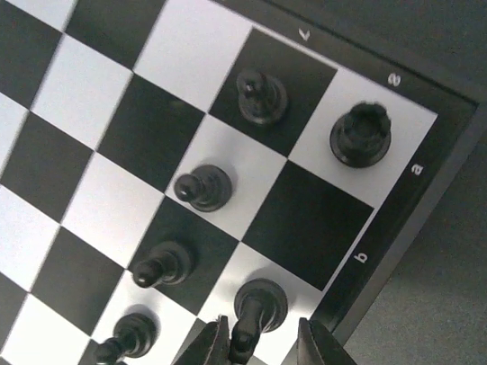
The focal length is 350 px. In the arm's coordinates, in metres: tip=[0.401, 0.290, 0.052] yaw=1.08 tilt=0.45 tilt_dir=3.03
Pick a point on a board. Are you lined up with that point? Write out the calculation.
Board: at (101, 99)
Going straight down, the gripper lands at: (263, 339)
Error right in the picture ≈ -0.062 m
Error up in the picture ≈ 0.074 m
Picture right, in the arm's axes = (cos(yaw), sin(yaw)) = (cos(1.08), sin(1.08)) = (0.471, 0.882)
Picture up, in the arm's axes = (-sin(yaw), cos(yaw)) = (-0.882, 0.471)
Move = error right * picture right + error up * picture up = -0.062 * (0.471, 0.882) + 0.074 * (-0.882, 0.471) = (-0.094, -0.020) m
Target = tip + move = (0.401, 0.290) + (-0.094, -0.020) = (0.307, 0.270) m
Distance to move = sqrt((-0.094)^2 + (-0.020)^2) = 0.096 m
Lined up (within 0.02 m)? 0.096 >= 0.02, so no
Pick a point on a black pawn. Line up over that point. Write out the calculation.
Black pawn: at (205, 188)
Going straight down, the gripper lands at: (263, 339)
Error right in the picture ≈ -0.018 m
Error up in the picture ≈ 0.042 m
Picture right, in the arm's axes = (cos(yaw), sin(yaw)) = (cos(1.08), sin(1.08)) = (0.471, 0.882)
Picture up, in the arm's axes = (-sin(yaw), cos(yaw)) = (-0.882, 0.471)
Move = error right * picture right + error up * picture up = -0.018 * (0.471, 0.882) + 0.042 * (-0.882, 0.471) = (-0.046, 0.004) m
Target = tip + move = (0.401, 0.290) + (-0.046, 0.004) = (0.355, 0.294) m
Distance to move = sqrt((-0.046)^2 + 0.004^2) = 0.046 m
Lined up to begin with (within 0.02 m)? 0.046 >= 0.02, so no
